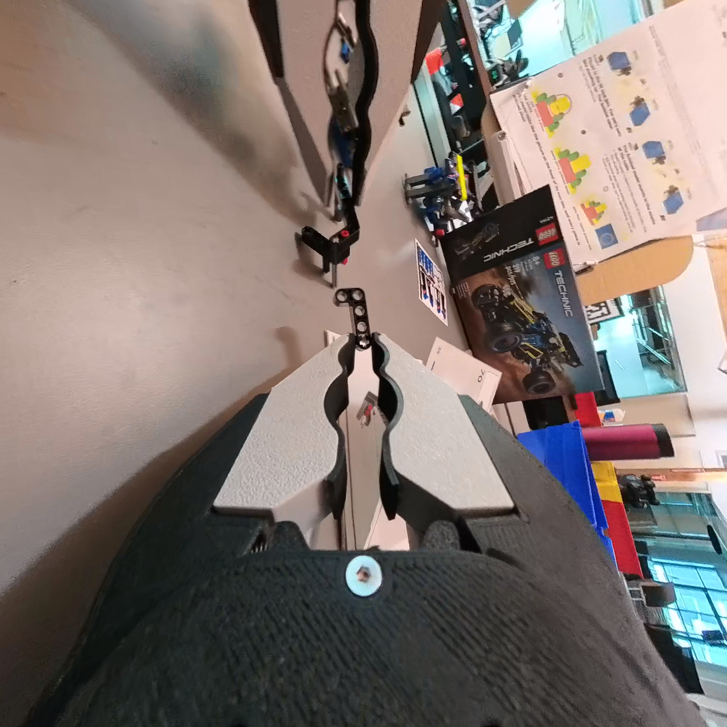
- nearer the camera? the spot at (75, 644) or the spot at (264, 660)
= spot at (264, 660)
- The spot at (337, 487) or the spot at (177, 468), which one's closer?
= spot at (337, 487)
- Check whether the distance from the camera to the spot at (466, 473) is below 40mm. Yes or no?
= No.
